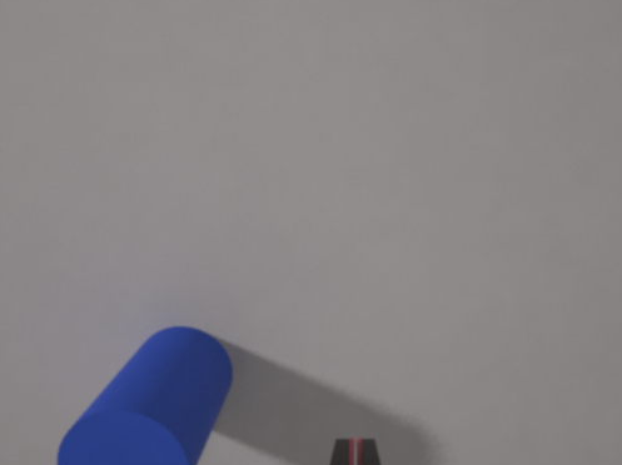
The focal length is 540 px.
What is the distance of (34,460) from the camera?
253mm

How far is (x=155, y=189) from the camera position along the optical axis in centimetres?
21.8

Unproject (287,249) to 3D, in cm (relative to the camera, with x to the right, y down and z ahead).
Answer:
(-0.9, 0.7, 21.9)

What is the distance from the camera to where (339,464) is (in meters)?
0.120

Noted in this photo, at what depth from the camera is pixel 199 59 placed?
0.668ft

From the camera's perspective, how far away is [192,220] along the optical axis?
21.9 cm

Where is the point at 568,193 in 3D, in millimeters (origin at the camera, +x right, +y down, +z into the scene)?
(100, -15, 204)

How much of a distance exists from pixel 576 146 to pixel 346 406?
142mm

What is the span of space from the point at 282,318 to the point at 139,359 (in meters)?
0.056

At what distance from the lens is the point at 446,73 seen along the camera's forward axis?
197 mm

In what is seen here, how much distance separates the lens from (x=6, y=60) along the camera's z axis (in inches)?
8.27

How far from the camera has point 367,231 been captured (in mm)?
215

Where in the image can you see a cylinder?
(147, 429)

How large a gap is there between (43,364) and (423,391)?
6.38 inches
